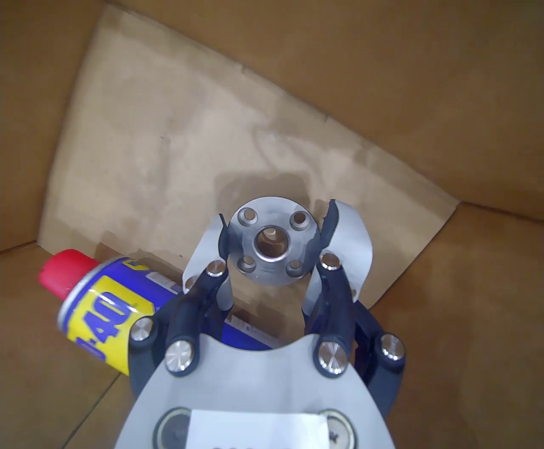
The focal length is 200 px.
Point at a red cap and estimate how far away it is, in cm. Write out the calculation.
Location: (64, 269)
Endpoints: (47, 289), (81, 253)
Apparent size = sqrt((81 - 47)**2 + (289 - 253)**2) = 50 px
True size ~ 3.2 cm
Depth = focal length * true size / apparent size = 200 * 3.2 / 50 = 12.8 cm
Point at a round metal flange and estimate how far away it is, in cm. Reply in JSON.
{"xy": [272, 242], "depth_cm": 11.9}
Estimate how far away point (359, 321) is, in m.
0.080
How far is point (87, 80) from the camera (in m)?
0.142
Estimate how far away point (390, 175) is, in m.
0.135
